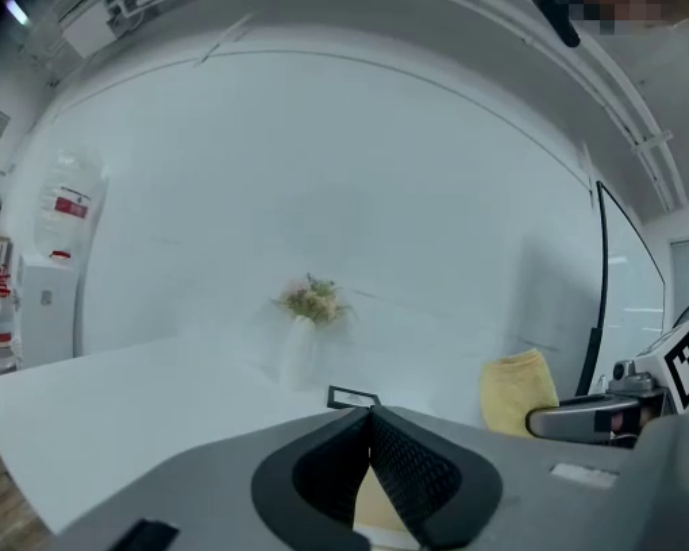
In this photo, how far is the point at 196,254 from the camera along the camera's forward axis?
0.657 m

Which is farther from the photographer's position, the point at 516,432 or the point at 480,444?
the point at 516,432

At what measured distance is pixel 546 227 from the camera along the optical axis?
702mm

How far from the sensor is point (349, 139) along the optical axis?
731 millimetres

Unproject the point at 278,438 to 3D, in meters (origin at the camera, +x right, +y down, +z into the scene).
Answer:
(-0.026, 0.059, 0.061)

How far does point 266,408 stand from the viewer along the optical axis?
388 mm

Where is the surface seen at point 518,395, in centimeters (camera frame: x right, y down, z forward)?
(16.3, 11.1, 13.2)

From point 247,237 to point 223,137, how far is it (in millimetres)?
497

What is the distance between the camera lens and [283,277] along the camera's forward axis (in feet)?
2.116

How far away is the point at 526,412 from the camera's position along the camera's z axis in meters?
0.120

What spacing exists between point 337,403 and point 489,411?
41.3 centimetres

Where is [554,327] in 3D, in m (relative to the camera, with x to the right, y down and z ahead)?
(0.960, 0.215, 0.630)

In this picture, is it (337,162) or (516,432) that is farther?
(337,162)

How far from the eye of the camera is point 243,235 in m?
0.667

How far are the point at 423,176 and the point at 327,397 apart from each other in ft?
2.711

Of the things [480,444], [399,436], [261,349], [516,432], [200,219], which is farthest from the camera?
[200,219]

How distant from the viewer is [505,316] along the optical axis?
2.084 ft

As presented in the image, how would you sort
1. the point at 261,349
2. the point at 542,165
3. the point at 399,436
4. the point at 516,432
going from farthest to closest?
1. the point at 542,165
2. the point at 261,349
3. the point at 516,432
4. the point at 399,436

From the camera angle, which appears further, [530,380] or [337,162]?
[337,162]

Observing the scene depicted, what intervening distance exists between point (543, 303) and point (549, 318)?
81 millimetres

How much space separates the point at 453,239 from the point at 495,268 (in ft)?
0.689

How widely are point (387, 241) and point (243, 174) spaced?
0.578 m

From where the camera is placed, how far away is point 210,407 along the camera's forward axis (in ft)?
1.070
